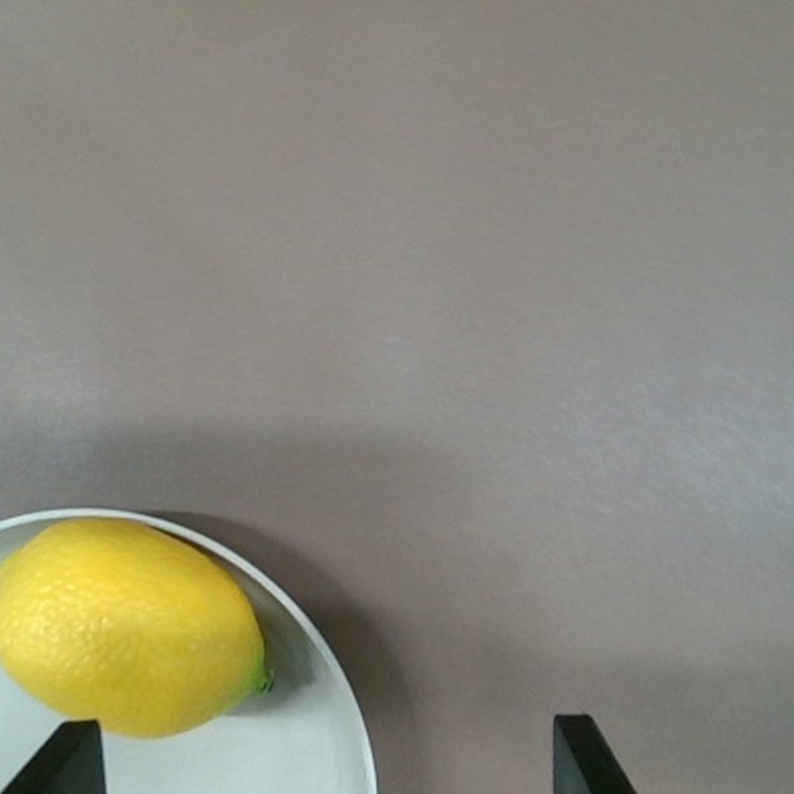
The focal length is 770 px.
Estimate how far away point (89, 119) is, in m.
0.29
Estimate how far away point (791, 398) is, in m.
0.27
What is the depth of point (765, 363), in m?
0.27
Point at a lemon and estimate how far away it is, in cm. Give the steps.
Location: (125, 629)
Endpoints: (131, 521), (131, 735)
Apparent span = 735 - 521 = 214 px
Real span ~ 6.5 cm
Depth = focal length * real span / apparent span = 770 * 6.5 / 214 = 23.4 cm
